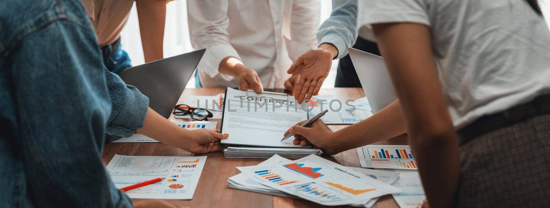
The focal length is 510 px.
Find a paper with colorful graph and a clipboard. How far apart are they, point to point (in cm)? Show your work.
Paper with colorful graph: at (318, 181), depth ≈ 102.4 cm
Clipboard: at (257, 95), depth ≈ 139.7 cm
Difference in the image plane ≈ 22.5 cm
Depth difference = 139.7 - 102.4 = 37.3 cm
Total distance = √(difference in the image plane² + depth difference²) = √(22.5² + 37.3²) = 43.6 cm
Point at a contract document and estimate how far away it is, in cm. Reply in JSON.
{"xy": [260, 118], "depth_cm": 130.1}
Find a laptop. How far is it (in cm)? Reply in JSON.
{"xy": [162, 81], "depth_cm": 131.2}
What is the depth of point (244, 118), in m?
1.288
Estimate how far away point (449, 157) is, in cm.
78.0
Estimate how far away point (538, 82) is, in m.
0.785
